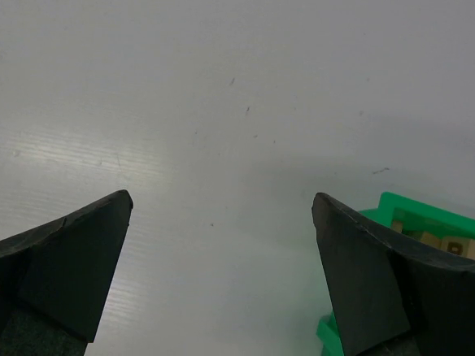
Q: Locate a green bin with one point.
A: (420,214)
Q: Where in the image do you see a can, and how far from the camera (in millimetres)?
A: No can in view, so I can't say.
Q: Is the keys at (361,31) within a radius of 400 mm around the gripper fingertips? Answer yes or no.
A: This photo doesn't show any keys.
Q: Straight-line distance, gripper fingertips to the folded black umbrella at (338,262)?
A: I can't answer that: there isn't a folded black umbrella in the photo.
